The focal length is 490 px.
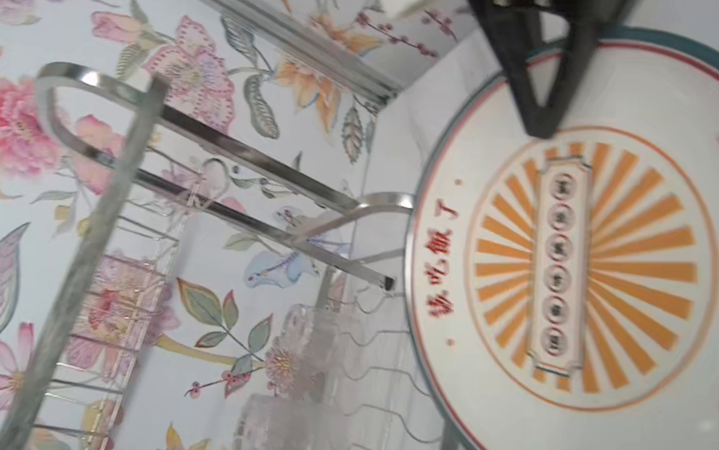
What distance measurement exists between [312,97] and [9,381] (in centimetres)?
58.4

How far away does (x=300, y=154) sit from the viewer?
0.805 metres

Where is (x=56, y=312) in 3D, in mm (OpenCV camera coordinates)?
(-153, 41, 231)

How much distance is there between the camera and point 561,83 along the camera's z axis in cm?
24.0

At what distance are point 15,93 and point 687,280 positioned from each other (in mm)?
717

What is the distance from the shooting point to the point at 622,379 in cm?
22.3

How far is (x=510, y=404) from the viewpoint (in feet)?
0.856

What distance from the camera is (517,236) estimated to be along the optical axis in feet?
0.912

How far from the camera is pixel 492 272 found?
0.289 metres

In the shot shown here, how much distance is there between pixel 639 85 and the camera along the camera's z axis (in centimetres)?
22.5

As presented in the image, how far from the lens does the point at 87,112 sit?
24.98 inches

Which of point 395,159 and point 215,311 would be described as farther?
point 395,159

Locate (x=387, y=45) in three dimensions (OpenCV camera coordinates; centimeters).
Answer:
(4.1, -28.1, 82.0)

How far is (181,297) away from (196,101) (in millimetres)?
280

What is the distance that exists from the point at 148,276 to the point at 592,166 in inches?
22.09

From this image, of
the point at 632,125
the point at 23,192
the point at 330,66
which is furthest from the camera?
the point at 330,66

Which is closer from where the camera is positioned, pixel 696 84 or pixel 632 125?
pixel 696 84

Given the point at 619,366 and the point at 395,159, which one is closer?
the point at 619,366

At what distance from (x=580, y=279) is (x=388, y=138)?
550 millimetres

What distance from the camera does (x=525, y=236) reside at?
275 mm

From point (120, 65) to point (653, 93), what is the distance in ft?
2.213

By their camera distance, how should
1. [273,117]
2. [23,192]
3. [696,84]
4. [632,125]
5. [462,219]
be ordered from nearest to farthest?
1. [696,84]
2. [632,125]
3. [462,219]
4. [23,192]
5. [273,117]

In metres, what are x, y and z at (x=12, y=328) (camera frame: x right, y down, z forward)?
(-0.408, 0.113, 0.536)
